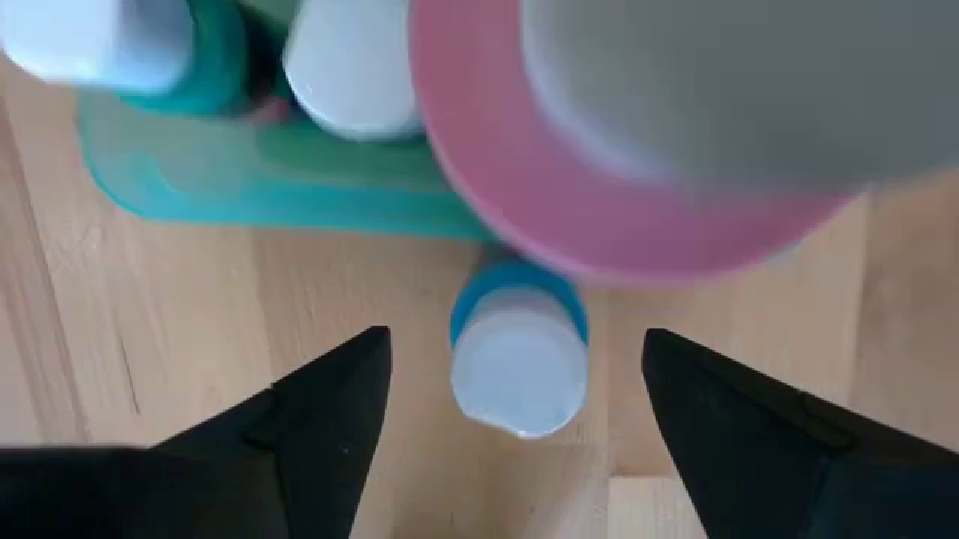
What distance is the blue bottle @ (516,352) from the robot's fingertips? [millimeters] About 18 mm straight-line.
